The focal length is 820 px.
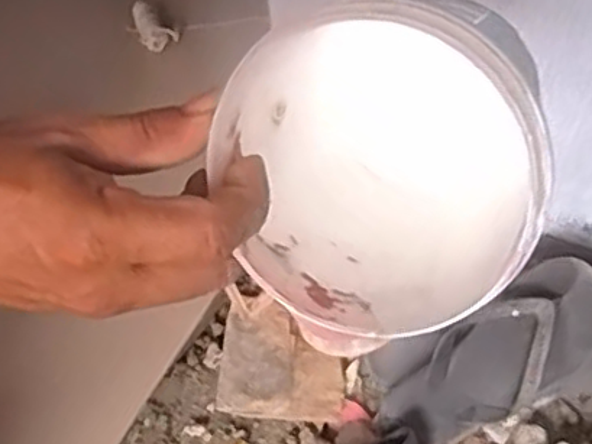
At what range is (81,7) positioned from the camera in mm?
1481

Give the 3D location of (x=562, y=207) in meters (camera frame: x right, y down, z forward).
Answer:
(0.278, -0.014, 0.871)

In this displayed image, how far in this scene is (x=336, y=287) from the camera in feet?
1.06

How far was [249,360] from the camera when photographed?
2.933ft

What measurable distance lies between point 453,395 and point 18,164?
638 mm

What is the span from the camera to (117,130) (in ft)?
0.97

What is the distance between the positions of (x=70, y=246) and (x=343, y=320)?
0.10 m

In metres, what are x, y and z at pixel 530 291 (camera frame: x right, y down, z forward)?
(0.235, 0.071, 0.832)

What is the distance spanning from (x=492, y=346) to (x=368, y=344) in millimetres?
133

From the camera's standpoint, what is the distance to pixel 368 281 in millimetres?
331

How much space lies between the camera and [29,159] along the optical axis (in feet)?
0.91

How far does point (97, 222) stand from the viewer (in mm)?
270

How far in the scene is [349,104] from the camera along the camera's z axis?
39.9 centimetres

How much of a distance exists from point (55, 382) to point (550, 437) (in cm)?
51.6

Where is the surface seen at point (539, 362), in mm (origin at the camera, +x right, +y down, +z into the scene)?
(235, 137, 797)

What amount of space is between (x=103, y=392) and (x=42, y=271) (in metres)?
0.61

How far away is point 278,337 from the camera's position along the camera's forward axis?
36.09 inches
